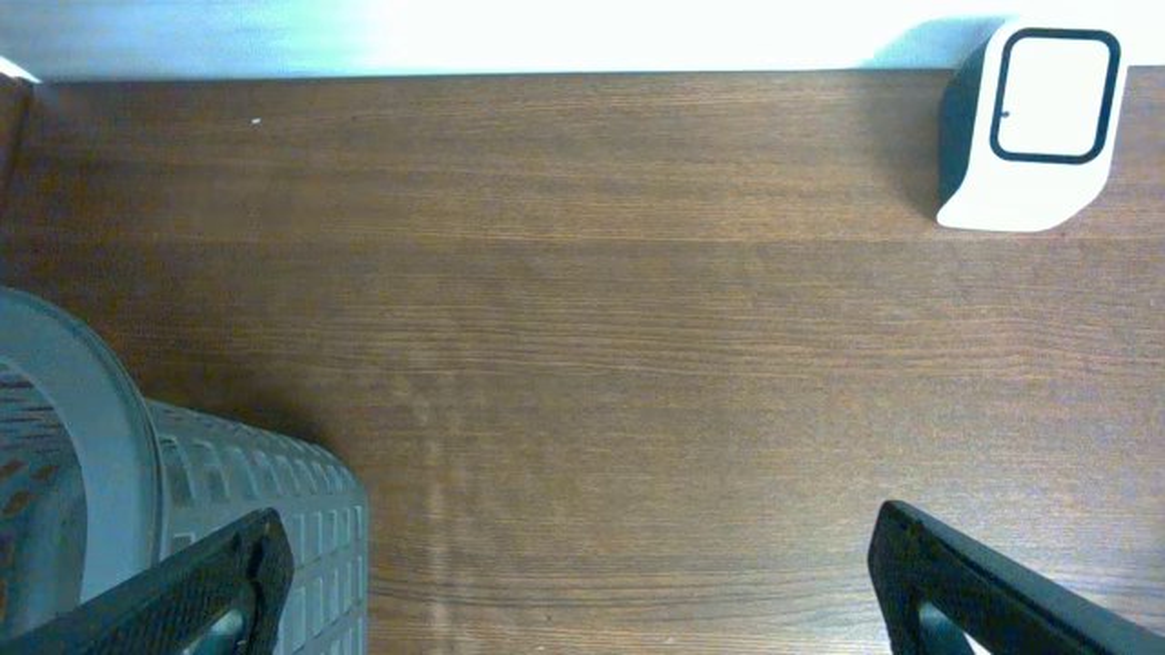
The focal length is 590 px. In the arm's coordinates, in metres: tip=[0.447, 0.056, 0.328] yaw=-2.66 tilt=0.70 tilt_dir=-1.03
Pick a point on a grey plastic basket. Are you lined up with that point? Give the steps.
Grey plastic basket: pixel (131, 472)
Spot straight below the gripper: (604, 488)
Offset right in the picture ≈ -0.134 m
Offset up in the picture ≈ 0.008 m
Picture right, in the arm's axes = (cos(yaw), sin(yaw)) = (cos(-2.66), sin(-2.66)) = (-0.886, -0.463)
Picture up, in the arm's axes = (-sin(yaw), cos(yaw)) = (0.463, -0.886)
Move = offset right · picture right + offset up · picture up = -0.134 · (-0.886, -0.463) + 0.008 · (0.463, -0.886) = (0.122, 0.055) m
Target = tip + move = (0.447, 0.056) + (0.122, 0.055) = (0.569, 0.111) m
Distance to move = √(0.122² + 0.055²) = 0.134 m
Lined up (within 0.02 m)? 0.134 ≥ 0.02, so no
